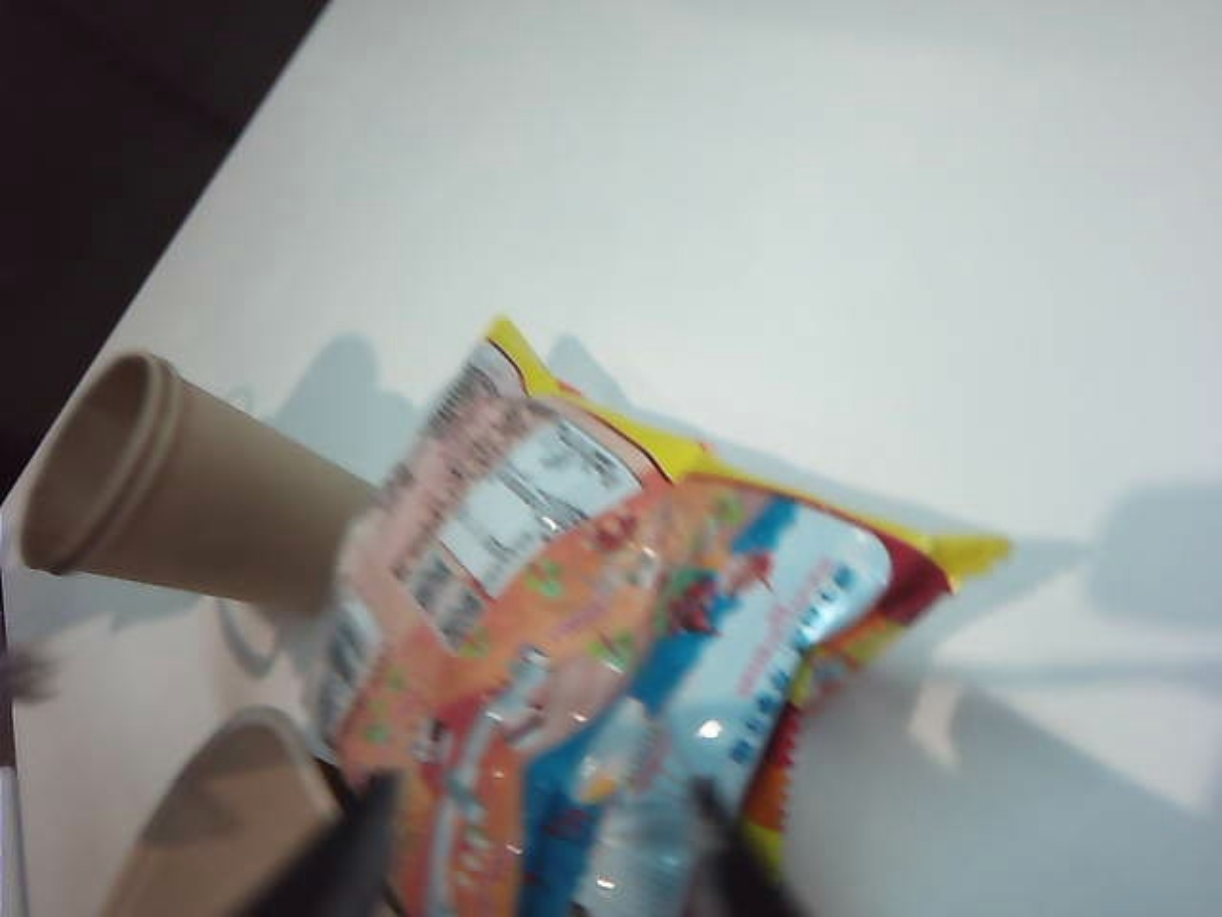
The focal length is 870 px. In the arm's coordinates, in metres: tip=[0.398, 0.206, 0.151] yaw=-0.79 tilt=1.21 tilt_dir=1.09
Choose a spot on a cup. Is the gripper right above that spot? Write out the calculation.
Cup: pixel (163, 486)
Spot straight below the gripper: (933, 887)
Gap right in the picture ≈ -0.174 m
Gap up in the picture ≈ 0.104 m
Picture right, in the arm's axes = (cos(yaw), sin(yaw)) = (cos(-0.79), sin(-0.79)) = (0.704, -0.710)
Picture up, in the arm's axes = (-sin(yaw), cos(yaw)) = (0.710, 0.704)
Move = gap right × picture right + gap up × picture up = -0.174 × (0.704, -0.710) + 0.104 × (0.710, 0.704) = (-0.049, 0.197) m
Target = tip + move = (0.398, 0.206) + (-0.049, 0.197) = (0.349, 0.403) m
Length of the move = √((-0.049)² + 0.197²) = 0.203 m
Lined up (within 0.02 m)? 0.203 ≥ 0.02, so no
